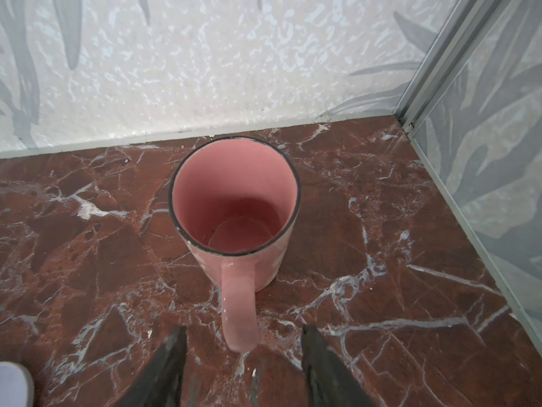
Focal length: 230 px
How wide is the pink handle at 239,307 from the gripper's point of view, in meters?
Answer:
0.018 meters or so.
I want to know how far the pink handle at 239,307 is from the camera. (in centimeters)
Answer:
Roughly 12.2 centimeters from the viewpoint.
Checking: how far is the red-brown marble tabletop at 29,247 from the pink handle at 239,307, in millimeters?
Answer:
It's about 285 millimeters.
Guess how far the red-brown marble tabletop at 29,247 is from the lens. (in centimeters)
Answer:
It's about 26.7 centimeters away.
